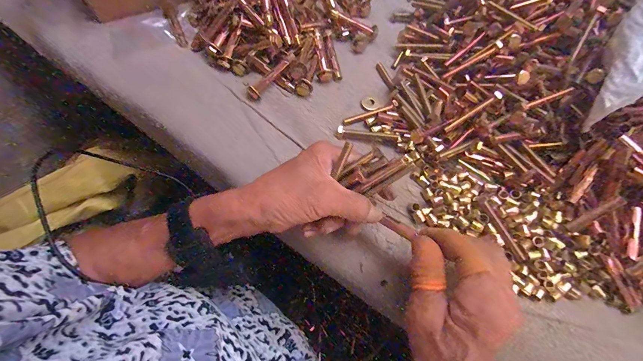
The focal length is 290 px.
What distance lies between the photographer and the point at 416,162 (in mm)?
299

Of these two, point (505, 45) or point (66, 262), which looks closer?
point (66, 262)

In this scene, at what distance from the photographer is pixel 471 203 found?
0.922 ft

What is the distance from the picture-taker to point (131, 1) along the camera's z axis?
330 millimetres

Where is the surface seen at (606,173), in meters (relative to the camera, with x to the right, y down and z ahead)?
(0.252, -0.006, 0.257)

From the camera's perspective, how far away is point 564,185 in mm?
279

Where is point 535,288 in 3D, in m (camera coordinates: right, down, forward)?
(0.188, 0.095, 0.256)

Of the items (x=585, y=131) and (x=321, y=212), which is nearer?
(x=321, y=212)

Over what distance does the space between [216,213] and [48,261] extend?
0.417 feet

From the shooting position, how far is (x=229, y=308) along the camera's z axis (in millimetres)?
305

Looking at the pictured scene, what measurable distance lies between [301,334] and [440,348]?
0.184 m

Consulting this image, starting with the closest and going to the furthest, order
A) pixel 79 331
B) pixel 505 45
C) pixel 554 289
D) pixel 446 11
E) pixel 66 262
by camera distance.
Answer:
pixel 79 331 → pixel 66 262 → pixel 554 289 → pixel 505 45 → pixel 446 11

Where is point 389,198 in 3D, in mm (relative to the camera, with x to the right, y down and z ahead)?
(59, 16, 255)

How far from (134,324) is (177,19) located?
13.02 inches

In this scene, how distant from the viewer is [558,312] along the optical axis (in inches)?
9.95

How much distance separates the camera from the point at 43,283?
0.190 metres

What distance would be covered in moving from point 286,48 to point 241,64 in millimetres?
54

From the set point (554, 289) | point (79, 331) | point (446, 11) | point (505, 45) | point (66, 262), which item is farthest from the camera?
point (446, 11)

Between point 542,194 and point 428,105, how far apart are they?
5.64 inches

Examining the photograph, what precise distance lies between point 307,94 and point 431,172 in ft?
0.524

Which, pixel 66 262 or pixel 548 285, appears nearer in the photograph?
pixel 66 262

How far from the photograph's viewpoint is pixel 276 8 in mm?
317

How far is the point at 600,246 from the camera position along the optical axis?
0.840ft
